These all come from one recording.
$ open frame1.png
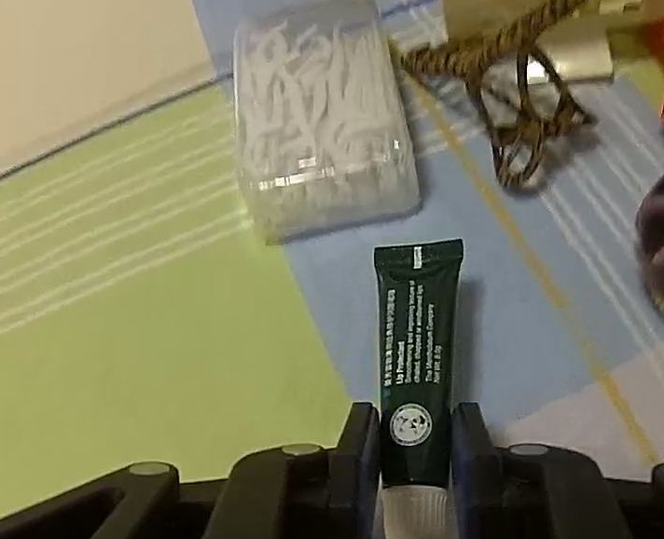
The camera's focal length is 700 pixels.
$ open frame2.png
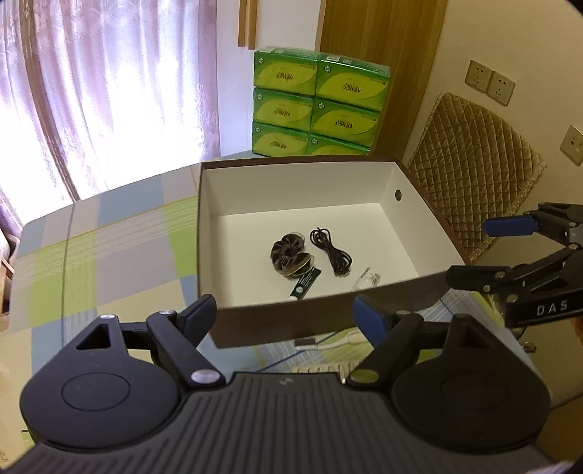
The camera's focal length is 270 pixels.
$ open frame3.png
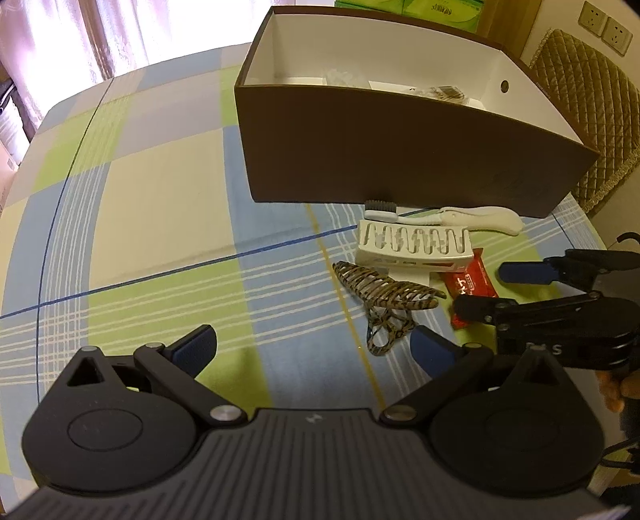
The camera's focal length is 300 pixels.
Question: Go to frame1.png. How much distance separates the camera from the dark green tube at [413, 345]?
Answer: Looking through the camera, the dark green tube at [413, 345] is about 16.5 cm away.

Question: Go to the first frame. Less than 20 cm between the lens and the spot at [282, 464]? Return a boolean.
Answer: True

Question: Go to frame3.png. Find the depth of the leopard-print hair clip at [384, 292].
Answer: The leopard-print hair clip at [384, 292] has a depth from the camera of 19.0 cm.

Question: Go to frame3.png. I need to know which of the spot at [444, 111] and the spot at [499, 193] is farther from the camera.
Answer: When the spot at [444, 111] and the spot at [499, 193] are compared by camera distance, the farther is the spot at [499, 193].

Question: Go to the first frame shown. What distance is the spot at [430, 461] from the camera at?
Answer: The depth of the spot at [430, 461] is 14.7 cm.

